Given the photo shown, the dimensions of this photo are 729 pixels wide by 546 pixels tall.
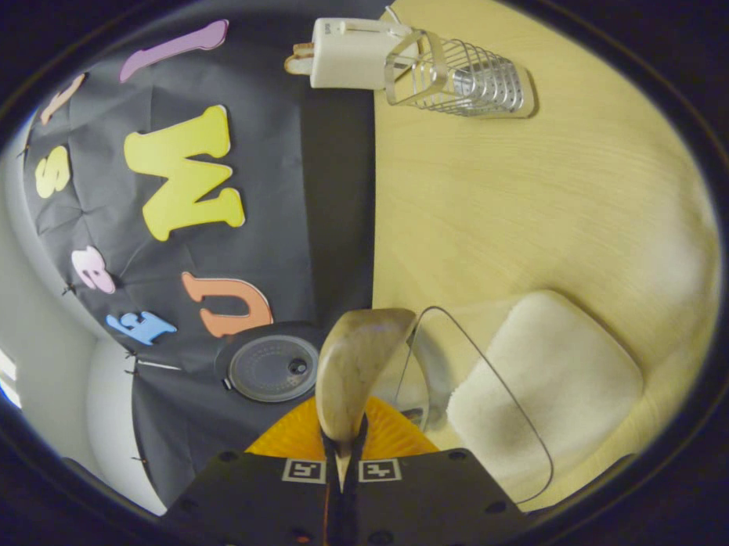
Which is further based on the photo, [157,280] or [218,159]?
[157,280]

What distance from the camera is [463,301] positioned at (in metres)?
0.372

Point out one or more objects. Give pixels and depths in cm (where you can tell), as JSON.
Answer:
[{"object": "toaster", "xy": [346, 52]}, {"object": "wooden spoon", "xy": [356, 371], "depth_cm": 9.2}, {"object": "wire chopstick holder", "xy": [457, 73]}]

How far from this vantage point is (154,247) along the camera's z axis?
56.4cm

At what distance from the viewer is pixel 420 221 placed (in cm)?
46.6

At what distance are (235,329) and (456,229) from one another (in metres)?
0.814

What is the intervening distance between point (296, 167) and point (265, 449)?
23.77 inches

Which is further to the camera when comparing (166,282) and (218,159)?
(166,282)

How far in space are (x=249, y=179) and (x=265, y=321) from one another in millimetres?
544

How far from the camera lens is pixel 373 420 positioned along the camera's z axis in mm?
101

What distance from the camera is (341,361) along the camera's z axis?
0.092 m

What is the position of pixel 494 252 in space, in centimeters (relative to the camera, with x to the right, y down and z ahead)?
(16.5, -3.4, 29.9)

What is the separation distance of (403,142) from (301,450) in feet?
1.753

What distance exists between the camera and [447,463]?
0.197ft

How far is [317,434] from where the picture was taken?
88 millimetres

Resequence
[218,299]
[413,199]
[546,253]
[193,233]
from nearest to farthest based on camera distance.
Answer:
[546,253] < [413,199] < [193,233] < [218,299]

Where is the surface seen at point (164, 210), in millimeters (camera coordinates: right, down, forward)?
(-507, -206, 505)

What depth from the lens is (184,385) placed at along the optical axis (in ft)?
2.805
